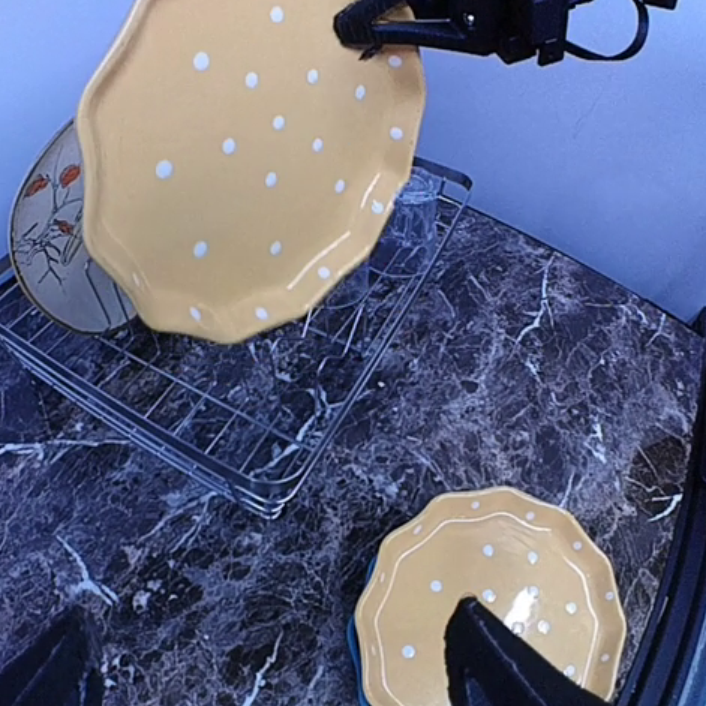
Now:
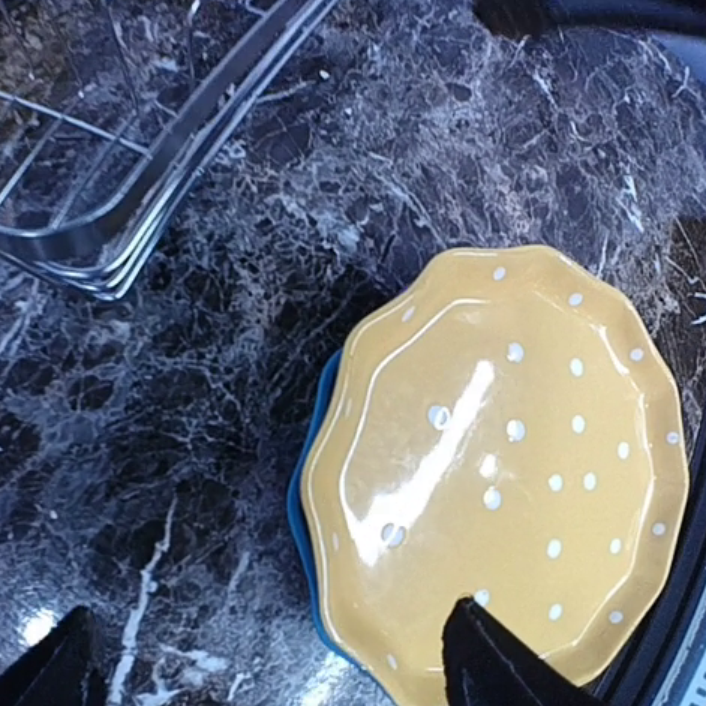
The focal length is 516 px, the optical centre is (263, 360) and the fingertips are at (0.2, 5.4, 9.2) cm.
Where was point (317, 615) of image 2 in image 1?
[361, 698]
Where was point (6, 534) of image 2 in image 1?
[173, 645]
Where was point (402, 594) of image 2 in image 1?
[415, 687]
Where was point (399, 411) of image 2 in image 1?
[413, 582]
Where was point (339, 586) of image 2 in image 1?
[375, 676]
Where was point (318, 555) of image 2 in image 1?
[363, 658]
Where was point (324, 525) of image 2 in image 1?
[366, 640]
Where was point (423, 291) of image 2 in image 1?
[426, 517]
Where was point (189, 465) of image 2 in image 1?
[291, 614]
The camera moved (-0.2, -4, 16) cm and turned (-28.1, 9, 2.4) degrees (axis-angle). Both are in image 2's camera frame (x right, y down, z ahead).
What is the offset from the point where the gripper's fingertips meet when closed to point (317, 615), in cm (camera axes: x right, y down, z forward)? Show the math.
Match in image 1: (361, 698)
Lens distortion: too large to triangulate
Depth ≈ 16.2 cm
Right of the camera ≈ 1.8 cm
Down from the camera ≈ 8.8 cm
From the fingertips = (right, down, depth) - fingertips = (1.8, 8.8, 16.2) - (0.2, 5.4, 9.2) = (1.6, 3.4, 7.0) cm
Between the fingers? no
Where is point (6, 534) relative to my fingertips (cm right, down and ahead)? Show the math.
Match in image 1: (173, 645)
Lens distortion: too large to triangulate
Depth ≈ 18.4 cm
Right of the camera ≈ -10.5 cm
Down from the camera ≈ 7.1 cm
From the fingertips = (right, down, depth) - fingertips = (-10.5, 7.1, 18.4) - (0.2, 5.4, 9.2) = (-10.7, 1.7, 9.2) cm
Between the fingers? no
